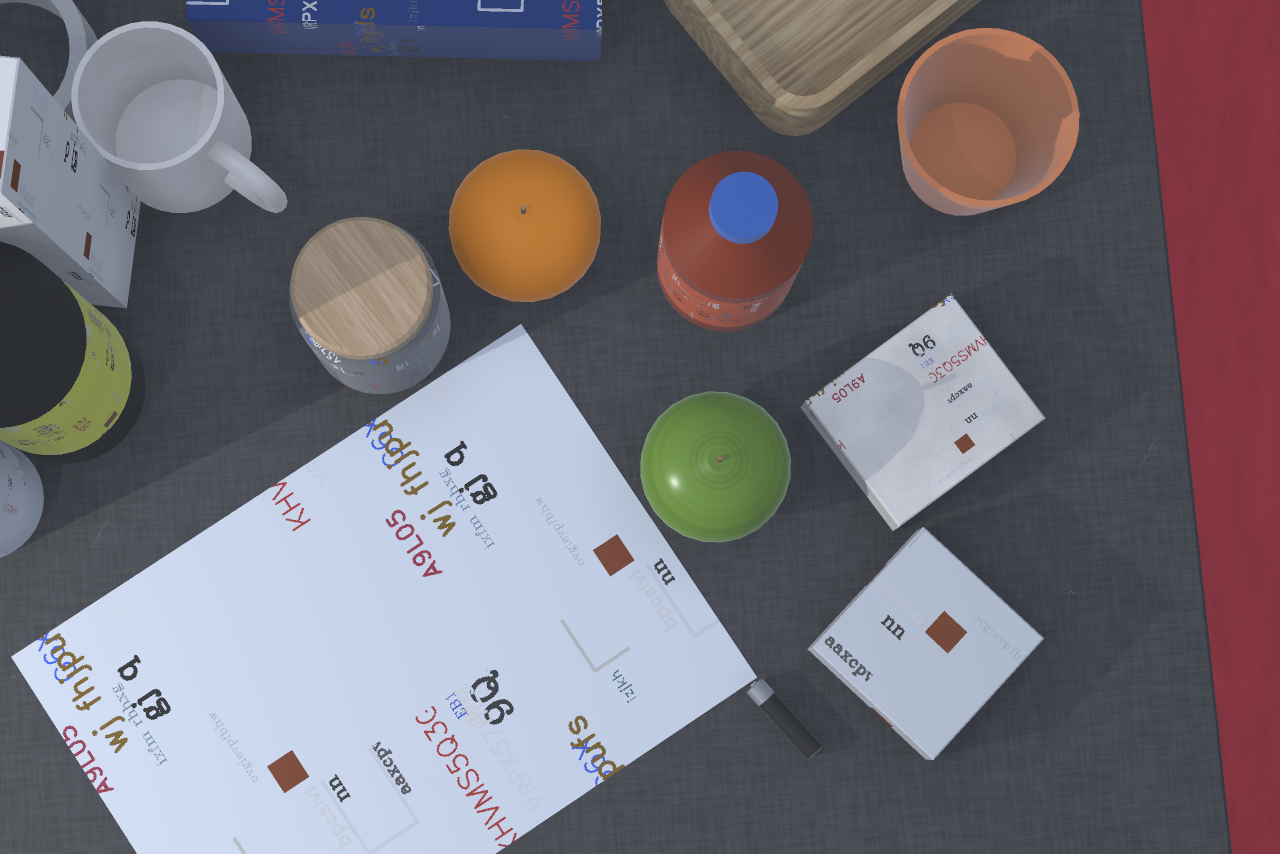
1. what is distance of the box near (922,412) to the camera
about 122 cm
2. what is distance of the cup near (985,121) to the camera
about 127 cm
3. what is distance of the mug near (164,114) to the camera
about 126 cm
4. what is distance of point (1111,200) to the camera
about 127 cm
5. what is distance of point (868,301) to the camera
about 126 cm
6. what is distance of point (539,798) to the camera
about 122 cm
